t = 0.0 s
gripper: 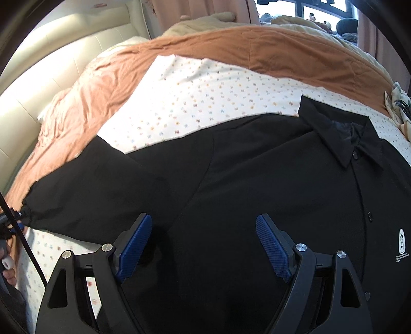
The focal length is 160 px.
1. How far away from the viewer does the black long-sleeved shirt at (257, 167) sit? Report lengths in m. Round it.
0.16 m.
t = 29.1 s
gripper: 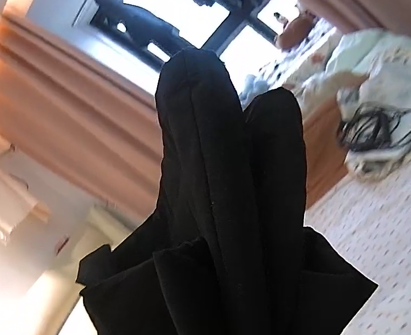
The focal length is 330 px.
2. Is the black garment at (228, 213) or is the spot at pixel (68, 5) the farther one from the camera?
The spot at pixel (68, 5).
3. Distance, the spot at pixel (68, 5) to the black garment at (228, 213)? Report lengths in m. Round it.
2.80 m.
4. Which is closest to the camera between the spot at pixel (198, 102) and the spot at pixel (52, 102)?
The spot at pixel (198, 102).
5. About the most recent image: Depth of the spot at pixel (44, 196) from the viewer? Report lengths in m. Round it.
2.31 m.
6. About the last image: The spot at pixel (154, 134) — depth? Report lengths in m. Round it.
2.07 m.
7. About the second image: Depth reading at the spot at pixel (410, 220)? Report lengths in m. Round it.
0.45 m.
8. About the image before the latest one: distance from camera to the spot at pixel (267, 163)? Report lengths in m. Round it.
0.16 m.
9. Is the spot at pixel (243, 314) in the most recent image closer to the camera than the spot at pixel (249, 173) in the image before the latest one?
Yes.
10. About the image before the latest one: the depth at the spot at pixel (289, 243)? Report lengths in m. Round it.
0.07 m.
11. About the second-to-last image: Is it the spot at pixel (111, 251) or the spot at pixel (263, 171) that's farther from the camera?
The spot at pixel (263, 171).
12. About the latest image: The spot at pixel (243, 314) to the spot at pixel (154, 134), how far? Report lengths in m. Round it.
2.03 m.
